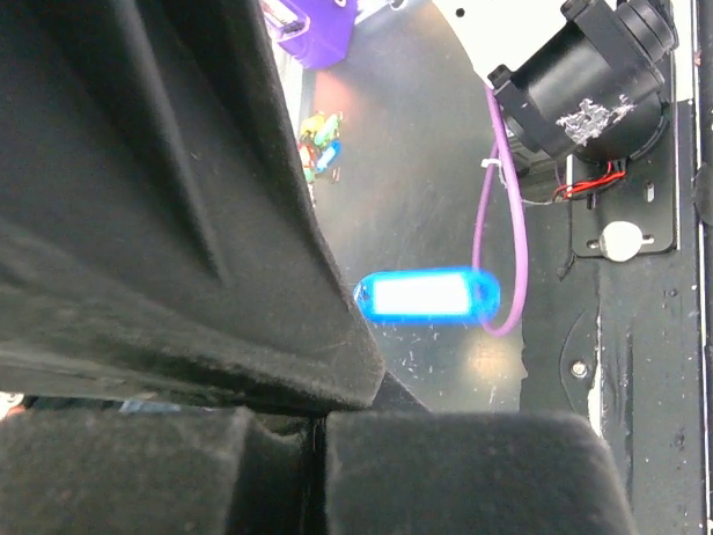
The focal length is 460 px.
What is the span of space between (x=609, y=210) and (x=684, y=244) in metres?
0.06

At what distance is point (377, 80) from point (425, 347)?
34.6 centimetres

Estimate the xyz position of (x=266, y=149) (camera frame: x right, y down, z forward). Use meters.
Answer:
(-0.013, -0.017, 0.065)

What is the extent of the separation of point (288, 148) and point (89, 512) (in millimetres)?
50

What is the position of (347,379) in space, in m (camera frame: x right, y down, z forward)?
(-0.001, 0.017, 0.068)

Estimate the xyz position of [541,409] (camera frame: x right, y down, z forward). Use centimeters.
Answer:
(14.8, 11.4, 36.0)

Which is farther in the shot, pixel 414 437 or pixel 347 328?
pixel 347 328

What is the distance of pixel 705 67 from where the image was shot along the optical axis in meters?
0.32

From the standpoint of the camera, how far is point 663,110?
31.4 centimetres

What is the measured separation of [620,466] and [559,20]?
291 mm

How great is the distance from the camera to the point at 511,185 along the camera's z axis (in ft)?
0.95

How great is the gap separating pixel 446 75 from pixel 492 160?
0.431 feet

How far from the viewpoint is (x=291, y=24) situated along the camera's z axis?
0.62 meters

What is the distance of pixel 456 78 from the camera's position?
484mm

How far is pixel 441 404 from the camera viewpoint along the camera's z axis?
431 mm

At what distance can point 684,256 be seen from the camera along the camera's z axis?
0.30 metres

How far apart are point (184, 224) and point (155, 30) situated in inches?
1.00

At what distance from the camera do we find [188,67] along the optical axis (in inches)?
2.29

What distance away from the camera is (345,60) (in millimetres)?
641

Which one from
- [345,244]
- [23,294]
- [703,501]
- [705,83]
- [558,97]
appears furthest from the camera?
[345,244]

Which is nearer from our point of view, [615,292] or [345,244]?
[615,292]

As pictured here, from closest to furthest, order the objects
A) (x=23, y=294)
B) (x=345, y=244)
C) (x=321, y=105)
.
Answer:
(x=23, y=294) → (x=345, y=244) → (x=321, y=105)
